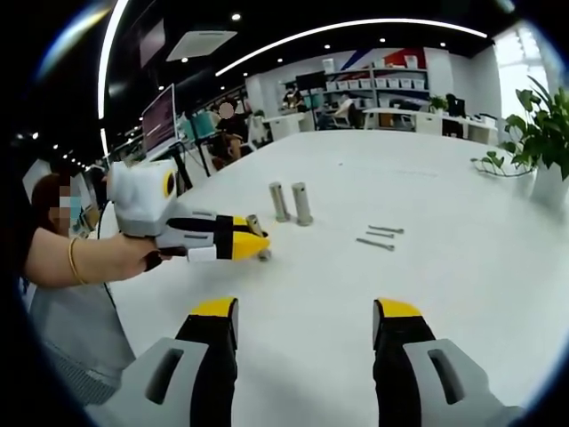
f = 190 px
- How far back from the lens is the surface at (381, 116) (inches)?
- approximately 156.9 inches
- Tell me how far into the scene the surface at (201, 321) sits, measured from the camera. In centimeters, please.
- approximately 10.1 centimeters
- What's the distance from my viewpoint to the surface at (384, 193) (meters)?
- approximately 0.324 meters
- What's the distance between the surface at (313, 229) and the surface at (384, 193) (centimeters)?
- approximately 16.0 centimeters
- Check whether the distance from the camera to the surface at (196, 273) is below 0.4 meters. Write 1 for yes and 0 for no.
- 1
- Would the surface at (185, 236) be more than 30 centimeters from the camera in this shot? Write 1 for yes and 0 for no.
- 0
